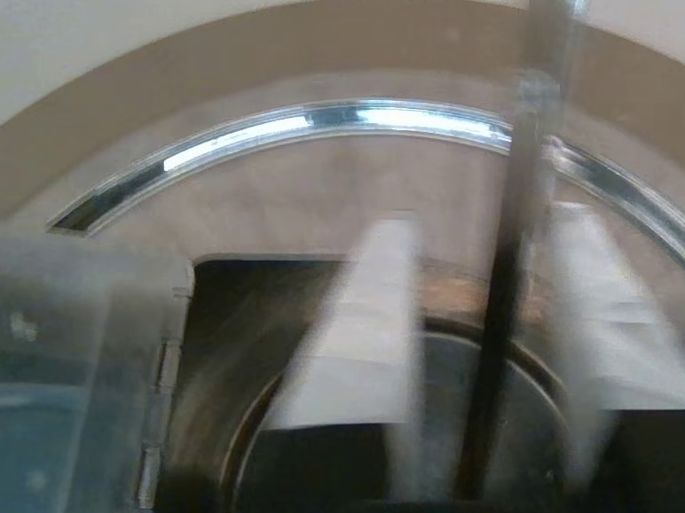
Prompt: Which one is more distant from the lens: the spot at pixel column 611, row 164 or the spot at pixel column 314, row 176? Reply in plain English.
Response: Looks like the spot at pixel column 314, row 176.

Prompt: how far between the spot at pixel column 291, row 171 and the spot at pixel column 314, row 176
Reply in plain English.
Response: I get 0.7 cm.

Prompt: Distance of the spot at pixel column 291, row 171 from the lens? Reply in plain English.
Response: Roughly 16.8 cm from the viewpoint.

Prompt: Tell me the distance between the camera and the spot at pixel column 660, row 215. Reply in plain English.
Response: The camera is 13.5 cm from the spot at pixel column 660, row 215.

Prompt: Of the spot at pixel column 293, row 99 and the spot at pixel column 663, row 245, which has the smaller depth? Reply in plain English.
Response: The nearer one is the spot at pixel column 663, row 245.

Prompt: distance camera the spot at pixel column 200, row 474
Reply in plain English.
Response: Around 14.4 cm.

Prompt: How far apart, point to point, are the spot at pixel column 660, row 215 and the spot at pixel column 611, row 164? Reply in plain English.
Response: Best guess: 1.8 cm.

